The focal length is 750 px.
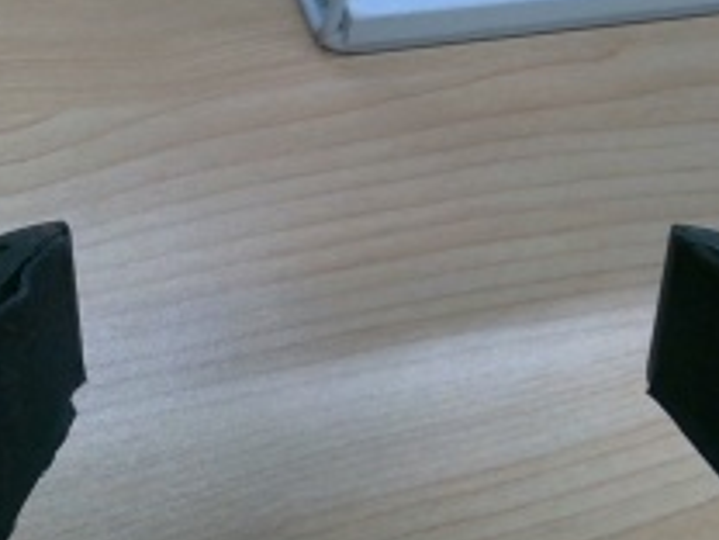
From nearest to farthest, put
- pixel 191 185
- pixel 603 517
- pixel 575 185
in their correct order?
pixel 603 517 → pixel 191 185 → pixel 575 185

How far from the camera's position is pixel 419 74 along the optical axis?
8.03 inches

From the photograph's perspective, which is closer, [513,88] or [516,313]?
[516,313]

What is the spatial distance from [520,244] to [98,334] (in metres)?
0.098

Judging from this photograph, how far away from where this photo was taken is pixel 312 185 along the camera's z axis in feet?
0.589

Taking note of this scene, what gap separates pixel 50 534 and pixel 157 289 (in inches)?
2.05

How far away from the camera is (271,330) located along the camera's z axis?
0.159 m

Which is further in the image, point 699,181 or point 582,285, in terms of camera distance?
point 699,181

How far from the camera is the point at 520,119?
202 millimetres

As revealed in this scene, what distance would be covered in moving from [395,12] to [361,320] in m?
0.083

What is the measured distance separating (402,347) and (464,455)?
25 millimetres

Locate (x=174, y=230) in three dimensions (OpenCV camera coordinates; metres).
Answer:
(-0.042, -0.009, 0.167)

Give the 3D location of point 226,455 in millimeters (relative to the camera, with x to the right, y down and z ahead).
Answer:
(-26, 35, 145)

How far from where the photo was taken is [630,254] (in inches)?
7.32

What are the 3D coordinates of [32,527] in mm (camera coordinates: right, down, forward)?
(-59, 46, 132)

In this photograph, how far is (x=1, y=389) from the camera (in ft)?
0.241

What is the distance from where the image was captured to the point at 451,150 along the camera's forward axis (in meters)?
0.192

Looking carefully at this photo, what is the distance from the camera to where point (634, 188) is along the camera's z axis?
0.644 ft

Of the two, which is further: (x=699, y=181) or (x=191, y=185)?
(x=699, y=181)

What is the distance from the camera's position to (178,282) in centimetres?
16.1

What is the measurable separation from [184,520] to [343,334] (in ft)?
0.162

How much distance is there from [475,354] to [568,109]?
8.1 centimetres

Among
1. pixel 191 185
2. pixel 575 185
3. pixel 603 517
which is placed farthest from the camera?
pixel 575 185
